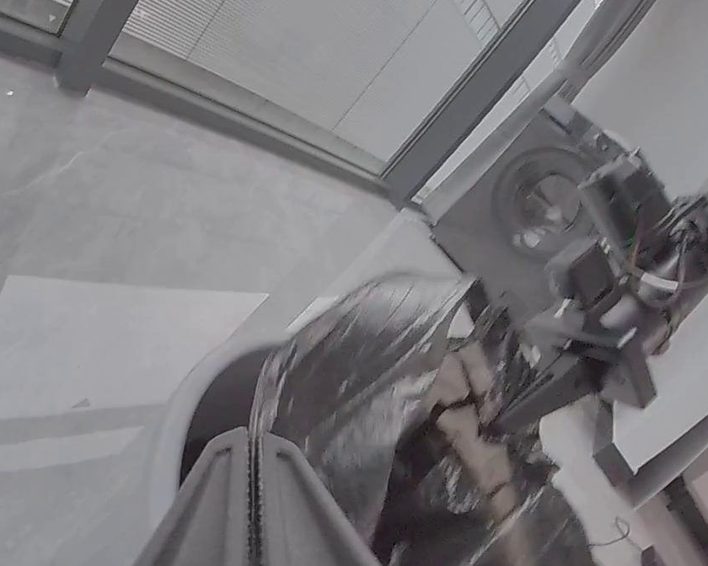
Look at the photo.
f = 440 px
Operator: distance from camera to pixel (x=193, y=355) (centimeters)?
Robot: That's 50.7 cm.
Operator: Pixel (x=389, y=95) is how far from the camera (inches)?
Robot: Around 59.7 in.
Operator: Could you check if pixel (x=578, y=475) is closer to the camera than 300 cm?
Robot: yes
